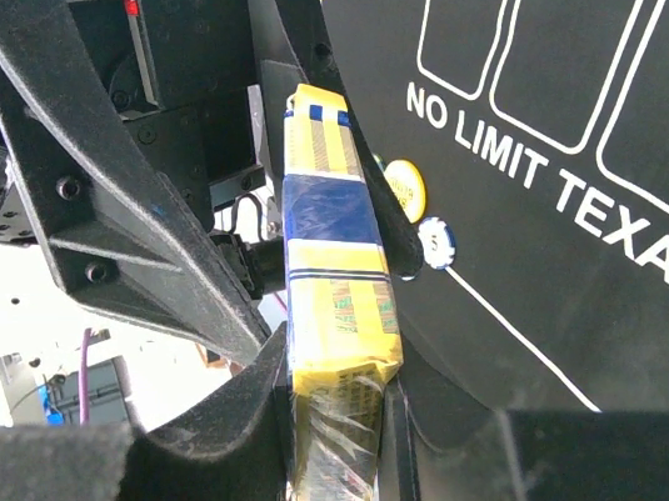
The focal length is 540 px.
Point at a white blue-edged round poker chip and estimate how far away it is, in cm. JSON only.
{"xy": [438, 238], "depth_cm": 40.2}
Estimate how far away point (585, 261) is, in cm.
29.4
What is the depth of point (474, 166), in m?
0.35
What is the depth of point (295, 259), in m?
0.11
